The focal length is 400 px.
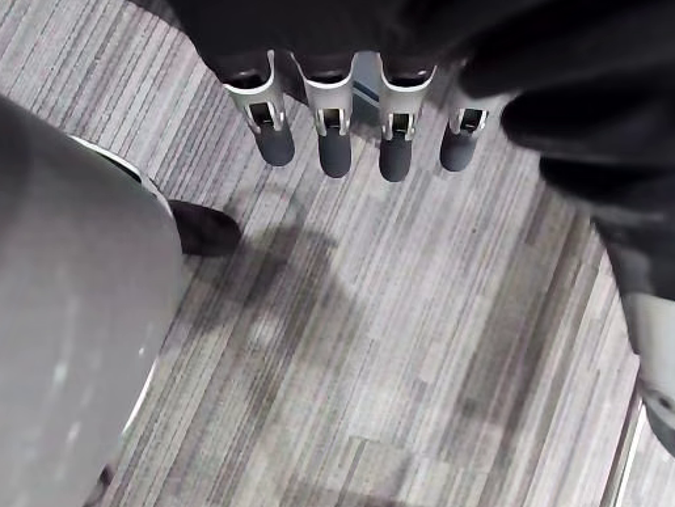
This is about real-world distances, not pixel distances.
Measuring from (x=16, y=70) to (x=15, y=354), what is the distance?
543 millimetres

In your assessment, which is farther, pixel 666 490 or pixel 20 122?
pixel 666 490

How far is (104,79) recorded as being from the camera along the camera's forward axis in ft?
1.800

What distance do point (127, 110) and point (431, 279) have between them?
49.5 centimetres

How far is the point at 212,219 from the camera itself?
0.554 metres

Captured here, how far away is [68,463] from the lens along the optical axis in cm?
17.1

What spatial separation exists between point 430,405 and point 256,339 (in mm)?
312

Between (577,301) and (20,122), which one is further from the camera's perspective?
(577,301)

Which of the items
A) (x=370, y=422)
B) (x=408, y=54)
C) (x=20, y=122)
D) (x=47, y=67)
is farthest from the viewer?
(x=370, y=422)

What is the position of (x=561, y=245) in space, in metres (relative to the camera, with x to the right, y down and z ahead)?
(0.426, -0.015, 0.717)

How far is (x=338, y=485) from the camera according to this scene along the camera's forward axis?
0.622 meters

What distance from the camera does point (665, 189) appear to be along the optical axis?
2.29 inches

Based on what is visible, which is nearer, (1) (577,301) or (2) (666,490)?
(1) (577,301)

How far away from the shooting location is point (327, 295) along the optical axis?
0.619 metres

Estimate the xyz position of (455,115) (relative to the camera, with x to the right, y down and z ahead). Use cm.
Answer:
(4.1, -4.8, 13.6)

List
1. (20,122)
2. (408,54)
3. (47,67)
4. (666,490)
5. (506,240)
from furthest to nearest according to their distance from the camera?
(666,490)
(506,240)
(47,67)
(20,122)
(408,54)

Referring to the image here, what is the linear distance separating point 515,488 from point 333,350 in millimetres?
450

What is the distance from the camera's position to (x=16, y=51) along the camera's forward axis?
526mm

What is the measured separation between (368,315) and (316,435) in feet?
0.660

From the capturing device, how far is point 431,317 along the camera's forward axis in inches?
25.93

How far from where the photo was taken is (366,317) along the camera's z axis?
0.633m

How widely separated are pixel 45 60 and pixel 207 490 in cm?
59.6

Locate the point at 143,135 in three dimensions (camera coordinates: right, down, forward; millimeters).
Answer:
(-250, -154, 560)
